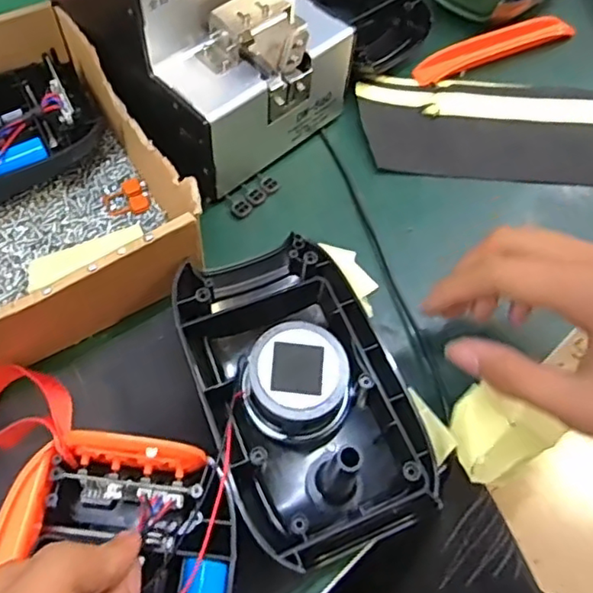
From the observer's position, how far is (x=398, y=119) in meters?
0.43

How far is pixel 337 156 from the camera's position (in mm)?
411

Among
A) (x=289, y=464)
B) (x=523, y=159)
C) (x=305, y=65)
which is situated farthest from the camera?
(x=523, y=159)

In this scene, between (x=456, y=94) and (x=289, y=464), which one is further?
(x=456, y=94)

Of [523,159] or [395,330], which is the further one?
[523,159]

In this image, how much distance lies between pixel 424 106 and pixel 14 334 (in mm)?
329

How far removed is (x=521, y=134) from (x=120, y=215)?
0.968 feet

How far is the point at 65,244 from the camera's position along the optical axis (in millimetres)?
346

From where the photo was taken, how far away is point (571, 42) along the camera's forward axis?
19.55 inches

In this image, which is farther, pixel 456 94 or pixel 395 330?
pixel 456 94

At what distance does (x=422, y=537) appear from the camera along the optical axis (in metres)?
0.41

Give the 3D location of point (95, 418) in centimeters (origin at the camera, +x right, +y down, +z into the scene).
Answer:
(-10.6, 6.0, 31.3)

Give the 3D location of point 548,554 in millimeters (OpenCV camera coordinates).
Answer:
(391, 391, 1026)

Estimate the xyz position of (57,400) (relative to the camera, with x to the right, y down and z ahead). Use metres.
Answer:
(-0.114, 0.046, 0.282)

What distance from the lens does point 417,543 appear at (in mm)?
416

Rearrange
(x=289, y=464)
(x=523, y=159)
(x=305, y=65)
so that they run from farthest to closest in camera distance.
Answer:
(x=523, y=159)
(x=305, y=65)
(x=289, y=464)

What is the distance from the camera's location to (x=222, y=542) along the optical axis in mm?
261

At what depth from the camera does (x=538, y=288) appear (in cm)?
26.9

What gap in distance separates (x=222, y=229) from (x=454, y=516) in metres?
0.24

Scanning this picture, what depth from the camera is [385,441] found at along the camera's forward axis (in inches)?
12.39

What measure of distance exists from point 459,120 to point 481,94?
3.6 centimetres

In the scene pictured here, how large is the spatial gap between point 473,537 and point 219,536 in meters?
0.22

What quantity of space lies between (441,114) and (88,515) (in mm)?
351
